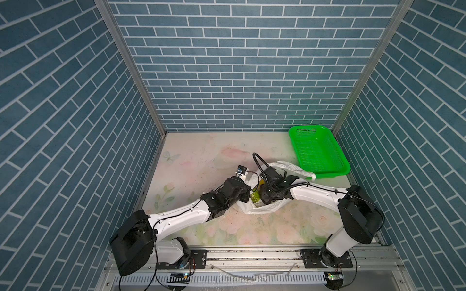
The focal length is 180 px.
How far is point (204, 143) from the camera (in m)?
1.177
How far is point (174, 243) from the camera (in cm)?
62.6
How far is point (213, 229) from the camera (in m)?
0.834
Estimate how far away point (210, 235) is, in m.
0.816
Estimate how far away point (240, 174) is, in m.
0.708
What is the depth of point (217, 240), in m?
0.806
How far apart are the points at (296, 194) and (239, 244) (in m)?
0.382
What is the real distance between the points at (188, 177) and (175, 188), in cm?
9.2
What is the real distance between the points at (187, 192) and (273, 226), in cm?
47.0
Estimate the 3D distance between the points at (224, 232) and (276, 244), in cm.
24.4
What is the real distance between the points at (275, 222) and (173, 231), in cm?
51.8
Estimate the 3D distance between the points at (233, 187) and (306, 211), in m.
0.491
